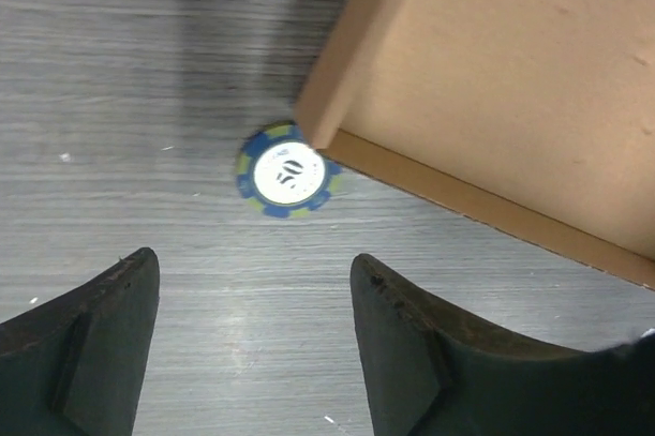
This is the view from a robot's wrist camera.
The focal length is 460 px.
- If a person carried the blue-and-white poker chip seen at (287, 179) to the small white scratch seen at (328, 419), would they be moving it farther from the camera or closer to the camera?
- farther
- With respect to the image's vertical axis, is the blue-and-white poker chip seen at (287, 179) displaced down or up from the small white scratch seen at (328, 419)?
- up
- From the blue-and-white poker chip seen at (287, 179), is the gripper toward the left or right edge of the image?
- left
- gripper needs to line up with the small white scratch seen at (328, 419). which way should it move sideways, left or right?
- right
